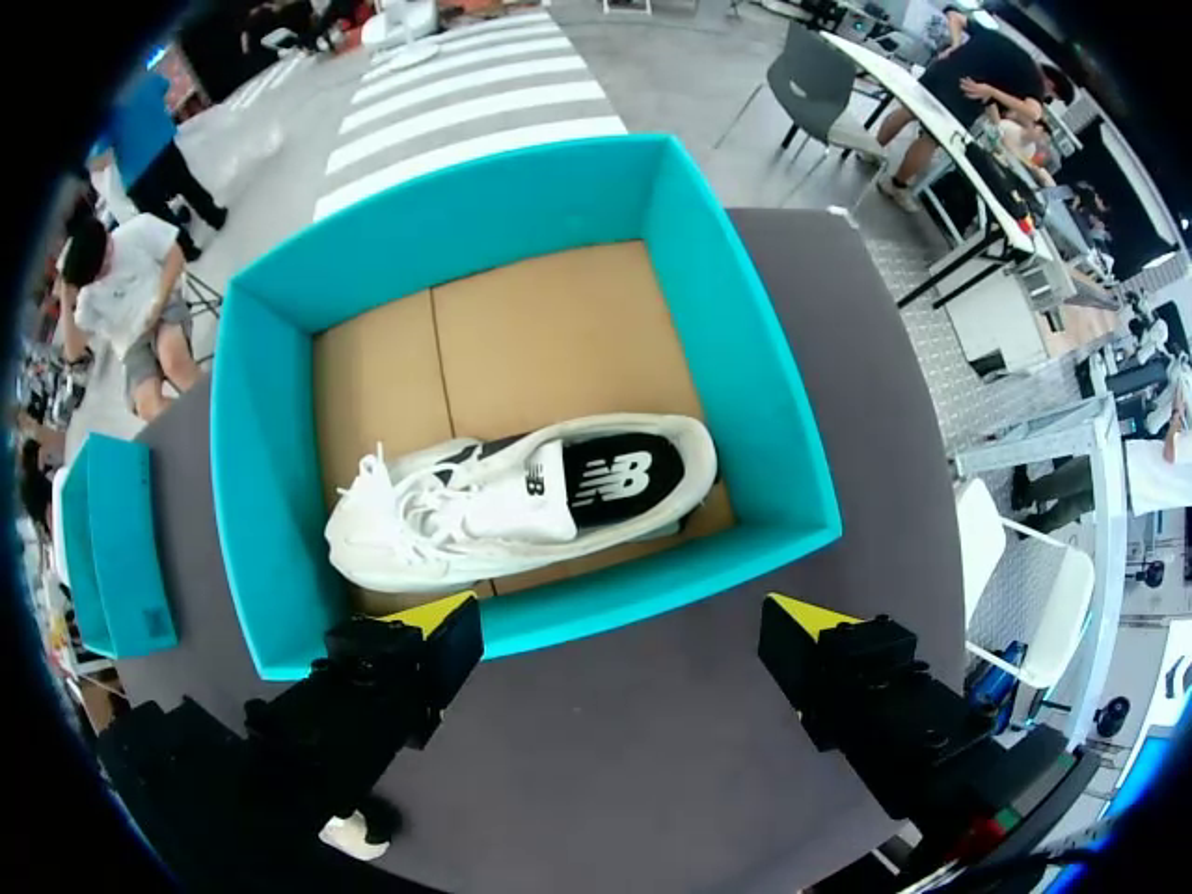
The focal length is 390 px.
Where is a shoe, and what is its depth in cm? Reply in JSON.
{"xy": [460, 513], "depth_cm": 21.2}
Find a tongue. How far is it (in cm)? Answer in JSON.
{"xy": [524, 503], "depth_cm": 20.3}
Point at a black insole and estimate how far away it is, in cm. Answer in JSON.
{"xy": [619, 475], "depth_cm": 27.2}
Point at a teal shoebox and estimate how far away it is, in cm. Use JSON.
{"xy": [470, 218], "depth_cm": 24.7}
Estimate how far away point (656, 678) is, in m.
0.301
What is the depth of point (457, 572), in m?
0.217
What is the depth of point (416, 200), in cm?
20.4
